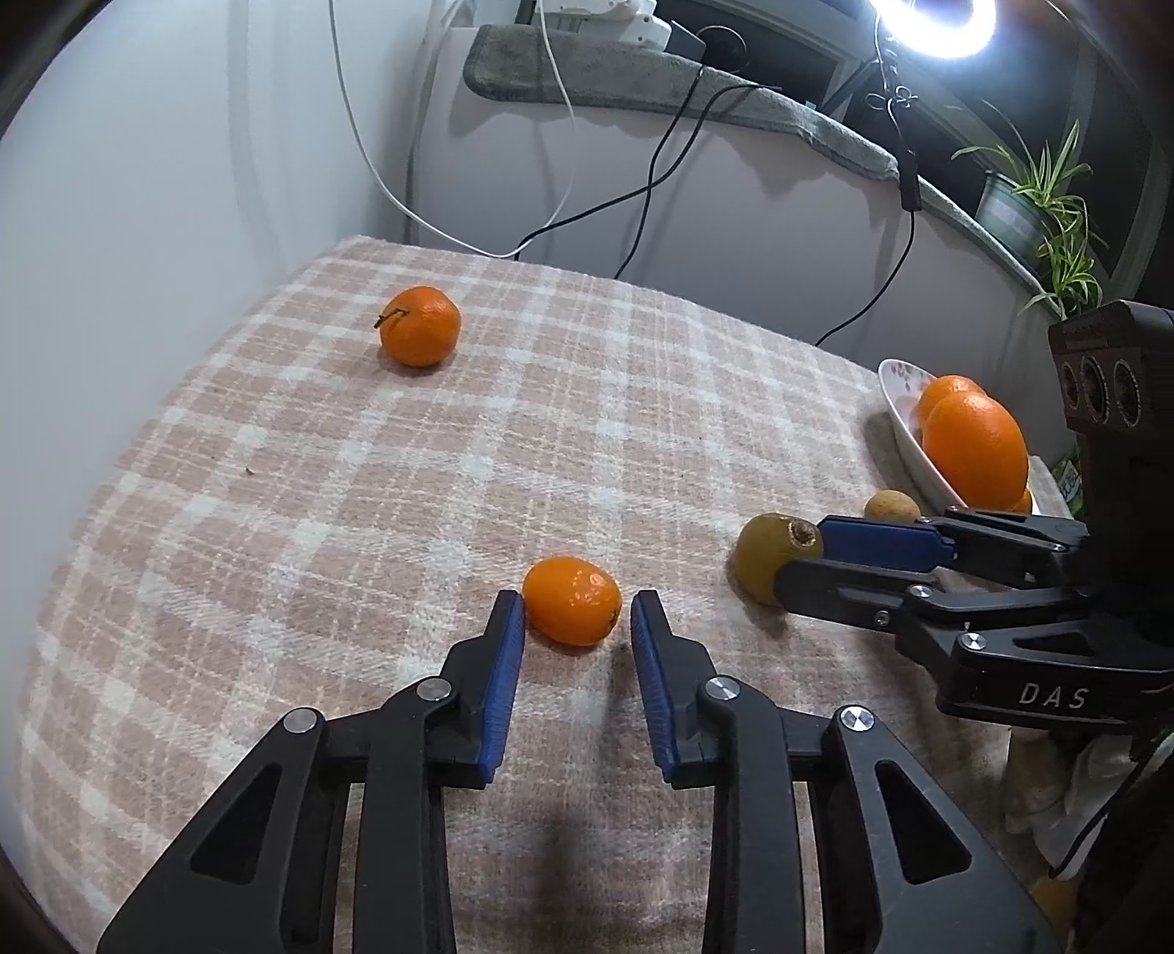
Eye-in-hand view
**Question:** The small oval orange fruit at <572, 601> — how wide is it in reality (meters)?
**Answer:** 0.028 meters

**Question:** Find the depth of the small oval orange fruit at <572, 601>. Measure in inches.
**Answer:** 4.6 inches

